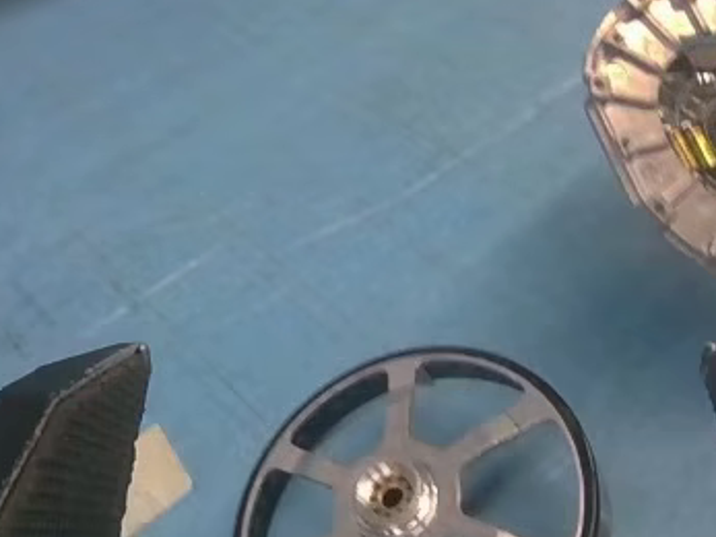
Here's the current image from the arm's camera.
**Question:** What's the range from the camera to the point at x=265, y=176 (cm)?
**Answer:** 29.9 centimetres.

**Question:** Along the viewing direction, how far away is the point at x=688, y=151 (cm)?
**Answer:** 20.3 centimetres.

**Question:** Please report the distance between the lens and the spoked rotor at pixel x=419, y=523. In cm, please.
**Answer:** 18.0 centimetres.

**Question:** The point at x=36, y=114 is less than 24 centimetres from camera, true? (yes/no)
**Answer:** No.

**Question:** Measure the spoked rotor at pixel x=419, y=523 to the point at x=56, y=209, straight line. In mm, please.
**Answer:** 192 millimetres.

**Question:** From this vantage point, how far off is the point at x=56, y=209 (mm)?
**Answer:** 301 millimetres.

